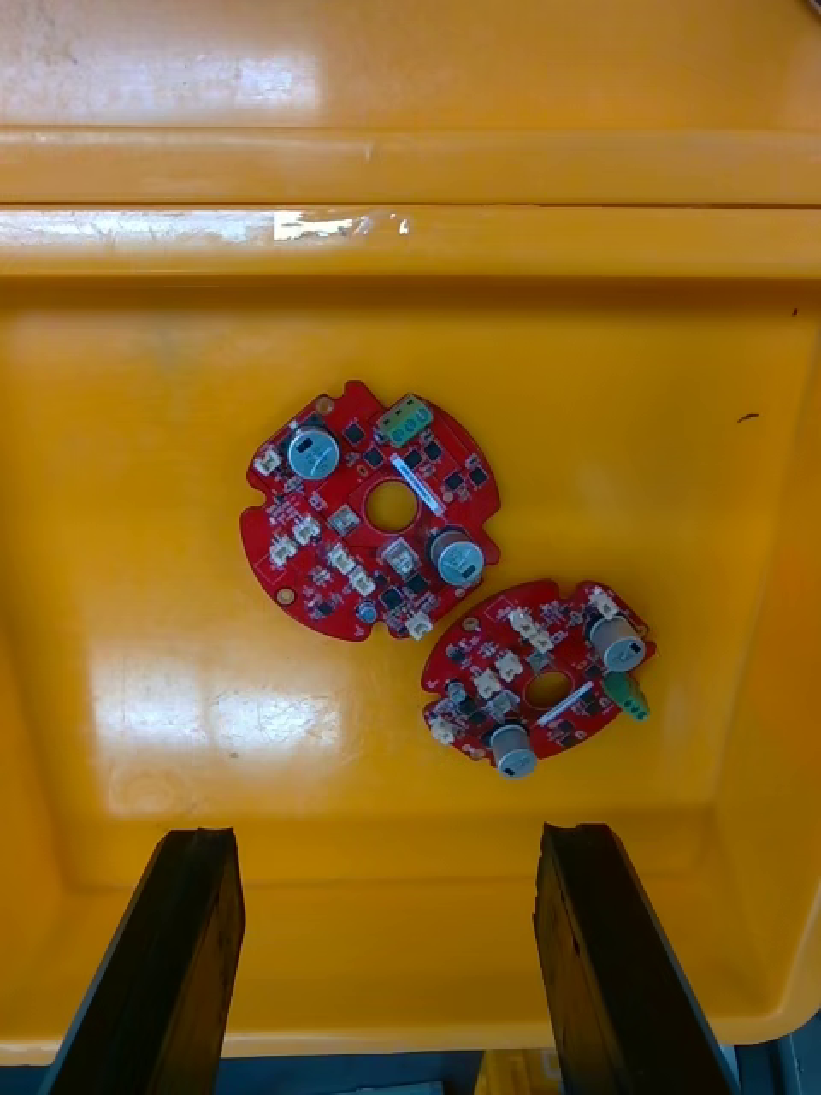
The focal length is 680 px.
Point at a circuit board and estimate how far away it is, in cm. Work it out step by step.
Location: (317, 544)
Edges: (277, 601), (460, 428)
Apparent size = sqrt((460 - 277)**2 + (601 - 428)**2) = 252 px
Physical size ~ 9.0 cm
Distance from the camera = focal length * physical size / apparent size = 680 * 9.0 / 252 = 24.3 cm
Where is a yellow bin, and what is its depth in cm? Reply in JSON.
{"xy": [623, 264], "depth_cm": 15.9}
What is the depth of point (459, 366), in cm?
22.9
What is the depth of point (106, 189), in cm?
15.0
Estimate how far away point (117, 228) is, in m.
0.15
